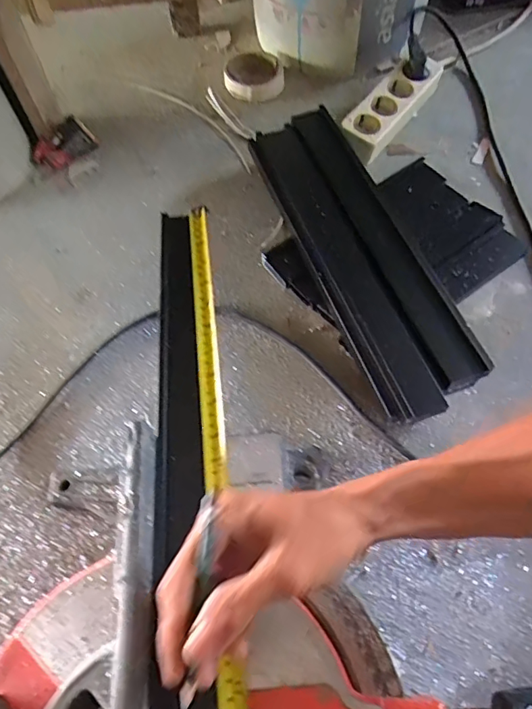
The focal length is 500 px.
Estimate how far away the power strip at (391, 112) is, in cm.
69.7
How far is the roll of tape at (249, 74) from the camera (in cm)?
77.4
